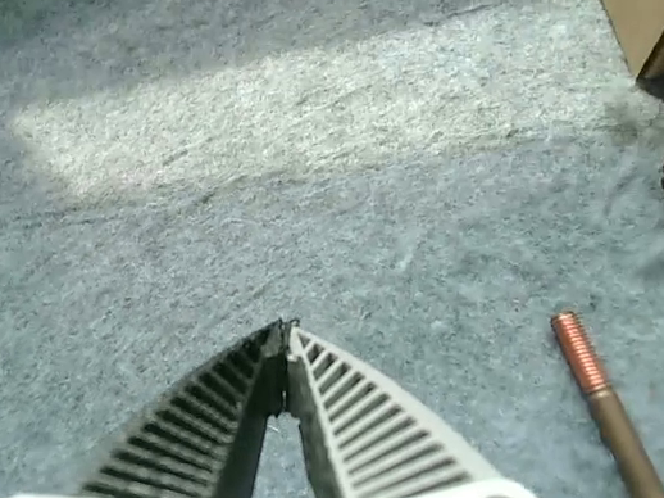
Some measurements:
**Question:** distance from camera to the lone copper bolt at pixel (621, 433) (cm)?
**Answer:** Around 18.5 cm.

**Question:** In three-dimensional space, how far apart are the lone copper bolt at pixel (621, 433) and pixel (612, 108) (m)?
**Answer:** It's about 0.121 m.

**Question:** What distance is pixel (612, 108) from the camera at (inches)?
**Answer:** Around 8.9 in.

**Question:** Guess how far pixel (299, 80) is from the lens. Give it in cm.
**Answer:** It's about 25.5 cm away.

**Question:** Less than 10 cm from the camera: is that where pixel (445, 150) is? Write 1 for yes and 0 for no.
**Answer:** 0

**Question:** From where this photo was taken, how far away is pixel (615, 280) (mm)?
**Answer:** 207 mm or so.

